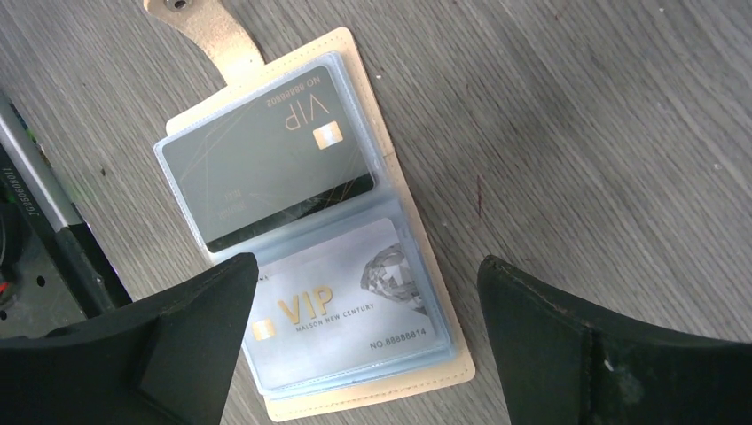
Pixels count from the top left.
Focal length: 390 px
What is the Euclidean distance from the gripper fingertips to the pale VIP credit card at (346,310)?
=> 26 mm
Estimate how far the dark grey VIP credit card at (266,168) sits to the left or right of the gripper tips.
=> Left: 42 mm
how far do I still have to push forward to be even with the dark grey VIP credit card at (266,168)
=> 40 mm
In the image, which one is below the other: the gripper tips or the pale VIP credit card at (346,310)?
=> The pale VIP credit card at (346,310)
